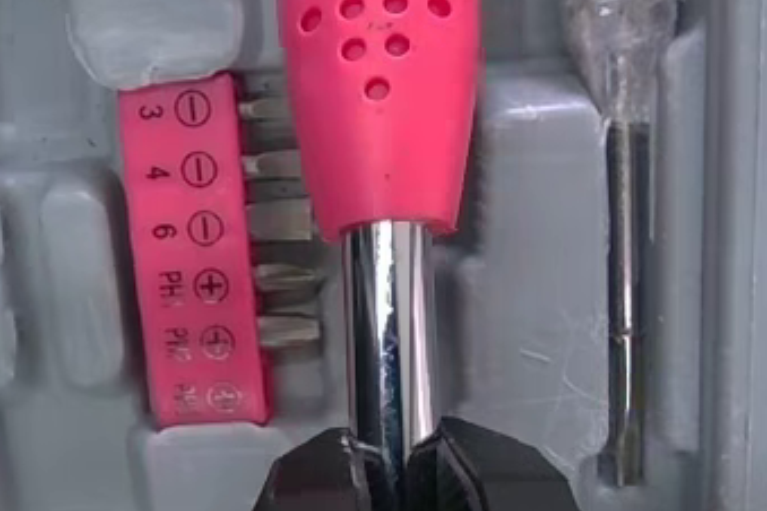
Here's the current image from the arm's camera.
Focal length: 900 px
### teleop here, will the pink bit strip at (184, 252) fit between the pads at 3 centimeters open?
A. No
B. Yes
B

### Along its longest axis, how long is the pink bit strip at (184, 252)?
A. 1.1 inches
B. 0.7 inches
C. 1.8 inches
C

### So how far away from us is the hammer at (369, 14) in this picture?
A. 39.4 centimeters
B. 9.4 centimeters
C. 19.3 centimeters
B

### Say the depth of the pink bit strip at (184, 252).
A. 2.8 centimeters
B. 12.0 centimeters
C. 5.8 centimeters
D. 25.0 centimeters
B

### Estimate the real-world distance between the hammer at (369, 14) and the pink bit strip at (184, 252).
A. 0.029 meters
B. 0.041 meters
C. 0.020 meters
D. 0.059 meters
B

